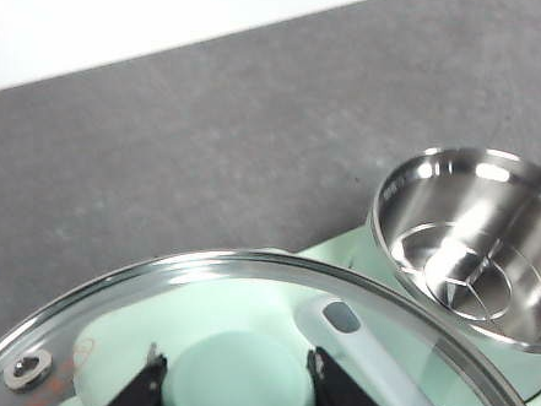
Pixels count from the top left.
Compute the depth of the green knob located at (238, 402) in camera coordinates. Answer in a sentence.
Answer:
The distance from the camera to the green knob located at (238, 402) is 0.099 m.
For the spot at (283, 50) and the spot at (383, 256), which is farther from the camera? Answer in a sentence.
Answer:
For the spot at (283, 50) versus the spot at (383, 256), the deeper object is the spot at (283, 50).
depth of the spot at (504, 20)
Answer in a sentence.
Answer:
From where the picture was taken, the spot at (504, 20) is about 0.825 m away.
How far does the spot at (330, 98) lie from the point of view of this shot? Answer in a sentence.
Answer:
Along the camera's viewing axis, the spot at (330, 98) is 0.662 m out.
